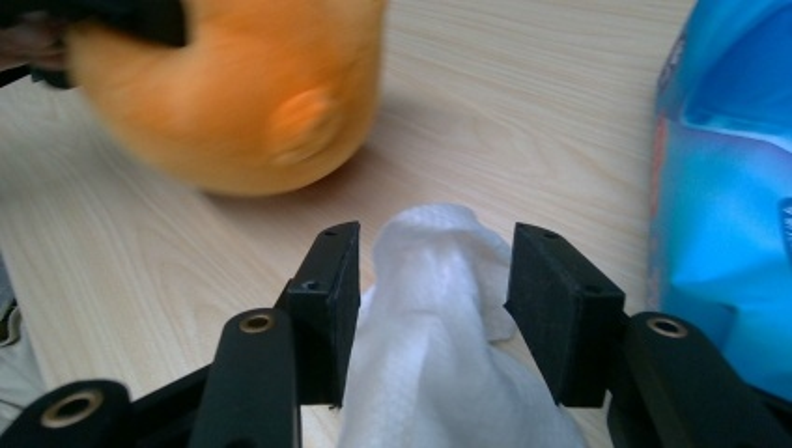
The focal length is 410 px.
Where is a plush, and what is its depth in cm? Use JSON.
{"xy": [240, 109], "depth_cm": 15.9}
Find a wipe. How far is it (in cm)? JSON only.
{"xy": [441, 392], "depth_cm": 12.2}
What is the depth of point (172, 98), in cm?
15.7
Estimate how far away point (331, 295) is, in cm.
7.2
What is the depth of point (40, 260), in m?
0.24
